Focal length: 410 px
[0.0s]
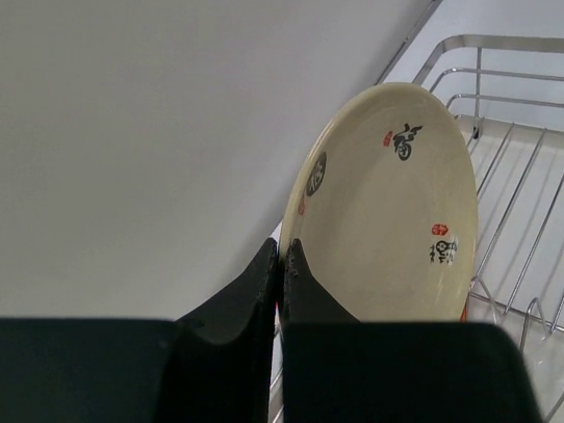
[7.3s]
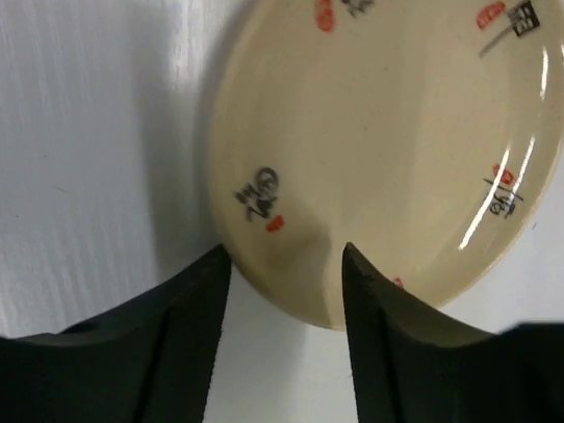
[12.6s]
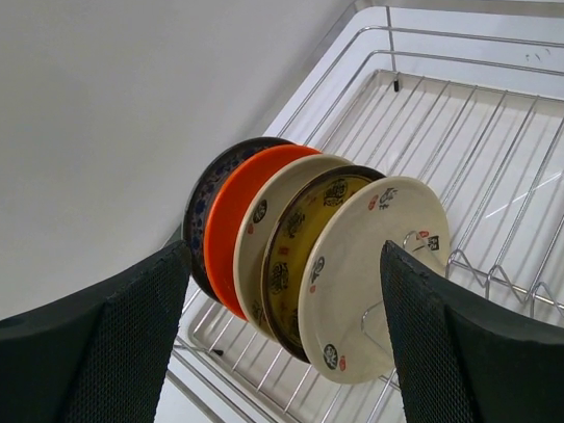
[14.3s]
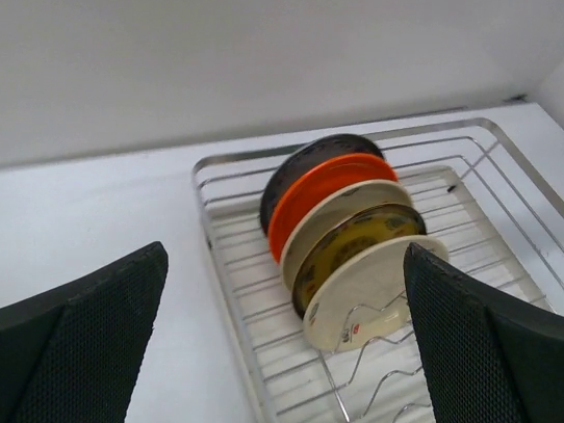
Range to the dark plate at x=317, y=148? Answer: The estimated depth of the dark plate at x=317, y=148 from the camera is 37.6 cm.
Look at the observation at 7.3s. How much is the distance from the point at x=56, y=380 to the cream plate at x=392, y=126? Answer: distance from the point at x=56, y=380 to the cream plate at x=392, y=126 is roughly 12.9 cm
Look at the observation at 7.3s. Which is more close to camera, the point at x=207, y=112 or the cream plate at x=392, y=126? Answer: Looking at the point at x=207, y=112 and the cream plate at x=392, y=126, what sits nearer the lens is the point at x=207, y=112.
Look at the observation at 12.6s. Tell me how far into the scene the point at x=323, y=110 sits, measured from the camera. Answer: The point at x=323, y=110 sits 55.1 cm from the camera.
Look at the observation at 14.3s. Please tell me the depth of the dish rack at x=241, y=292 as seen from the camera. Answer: The depth of the dish rack at x=241, y=292 is 43.5 cm.
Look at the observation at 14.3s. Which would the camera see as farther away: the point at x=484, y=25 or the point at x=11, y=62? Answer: Between the point at x=484, y=25 and the point at x=11, y=62, the greater distance from the camera belongs to the point at x=484, y=25.
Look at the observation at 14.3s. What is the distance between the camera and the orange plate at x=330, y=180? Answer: The orange plate at x=330, y=180 lies at roughly 37.1 cm from the camera.
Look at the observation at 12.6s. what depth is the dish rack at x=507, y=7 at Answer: The dish rack at x=507, y=7 is at a depth of 34.0 cm.
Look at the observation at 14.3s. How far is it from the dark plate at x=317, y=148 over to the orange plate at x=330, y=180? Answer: The direct distance between the dark plate at x=317, y=148 and the orange plate at x=330, y=180 works out to 3.3 cm.
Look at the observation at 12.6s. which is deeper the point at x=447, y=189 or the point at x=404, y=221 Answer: Seen from the camera, of the point at x=447, y=189 and the point at x=404, y=221 the further one is the point at x=447, y=189.
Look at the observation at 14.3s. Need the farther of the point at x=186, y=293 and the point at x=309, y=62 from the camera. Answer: Out of the point at x=186, y=293 and the point at x=309, y=62, the one further from the camera is the point at x=309, y=62.
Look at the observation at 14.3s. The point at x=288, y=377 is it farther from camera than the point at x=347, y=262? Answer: yes
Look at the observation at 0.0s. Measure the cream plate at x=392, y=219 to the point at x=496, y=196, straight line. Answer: The actual distance between the cream plate at x=392, y=219 and the point at x=496, y=196 is close to 24.4 cm.
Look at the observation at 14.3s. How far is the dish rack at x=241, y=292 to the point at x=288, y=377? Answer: The distance from the dish rack at x=241, y=292 to the point at x=288, y=377 is 9.7 cm.
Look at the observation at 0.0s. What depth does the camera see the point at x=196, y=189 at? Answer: The camera depth at the point at x=196, y=189 is 39.4 cm.
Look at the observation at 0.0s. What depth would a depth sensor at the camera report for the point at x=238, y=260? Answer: The depth of the point at x=238, y=260 is 47.7 cm.
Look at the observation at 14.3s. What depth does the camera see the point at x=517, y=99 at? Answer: From the lens, the point at x=517, y=99 is about 85.7 cm away.
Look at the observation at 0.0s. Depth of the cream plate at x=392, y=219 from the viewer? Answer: The estimated depth of the cream plate at x=392, y=219 from the camera is 20.3 cm.
